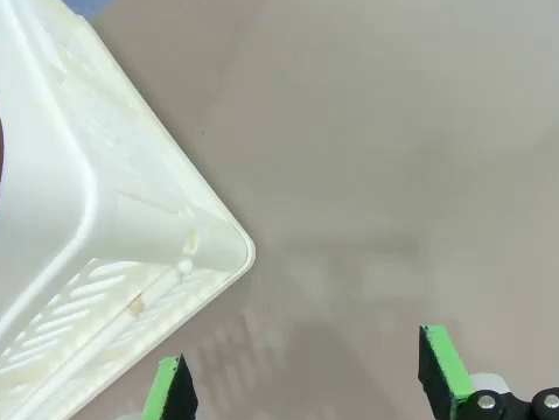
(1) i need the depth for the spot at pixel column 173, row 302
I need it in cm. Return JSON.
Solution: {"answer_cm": 20.6}
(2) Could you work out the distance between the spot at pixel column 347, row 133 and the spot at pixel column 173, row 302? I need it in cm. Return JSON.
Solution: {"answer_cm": 14.5}
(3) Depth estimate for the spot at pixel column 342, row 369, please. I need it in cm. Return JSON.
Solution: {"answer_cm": 23.7}
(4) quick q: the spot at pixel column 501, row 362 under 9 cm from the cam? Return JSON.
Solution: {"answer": false}
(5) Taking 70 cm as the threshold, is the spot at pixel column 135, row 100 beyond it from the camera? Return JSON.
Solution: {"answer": false}
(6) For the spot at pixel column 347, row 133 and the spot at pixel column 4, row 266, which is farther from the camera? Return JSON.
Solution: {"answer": "spot at pixel column 347, row 133"}
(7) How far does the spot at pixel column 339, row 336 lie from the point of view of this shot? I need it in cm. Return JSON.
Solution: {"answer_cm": 24.0}
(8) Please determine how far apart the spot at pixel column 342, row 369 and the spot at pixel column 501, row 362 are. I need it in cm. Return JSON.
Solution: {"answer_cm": 9.8}
